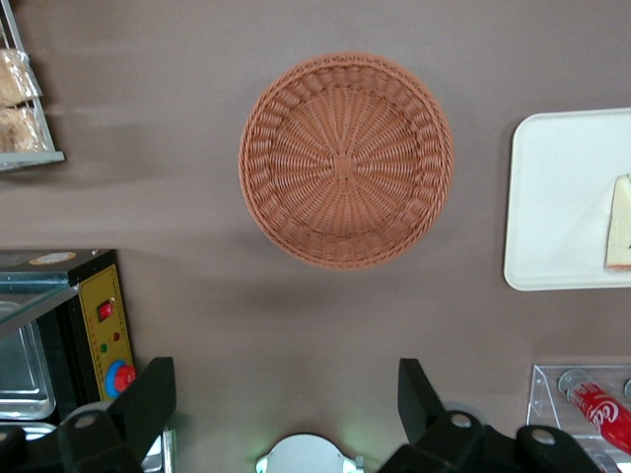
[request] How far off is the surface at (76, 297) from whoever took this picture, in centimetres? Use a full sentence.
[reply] The distance between the lens and the surface at (76, 297) is 52.8cm.
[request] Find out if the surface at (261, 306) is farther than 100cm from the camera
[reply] No
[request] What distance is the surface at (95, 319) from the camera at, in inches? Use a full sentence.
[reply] In this image, the depth of the surface at (95, 319) is roughly 22.3in.
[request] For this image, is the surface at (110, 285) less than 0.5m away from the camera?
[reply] No
